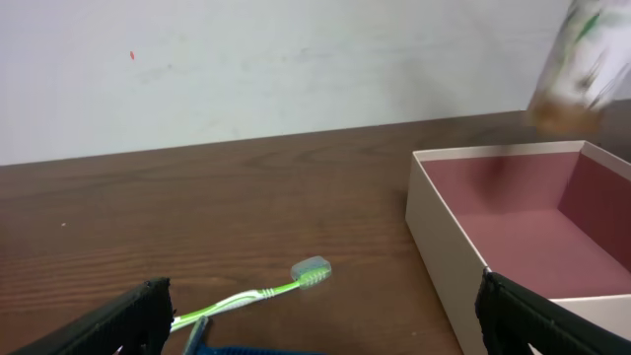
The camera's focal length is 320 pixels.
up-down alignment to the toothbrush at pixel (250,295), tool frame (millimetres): down: 154
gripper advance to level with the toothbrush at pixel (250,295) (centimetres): 14.6
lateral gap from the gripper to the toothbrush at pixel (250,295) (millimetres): left: 62
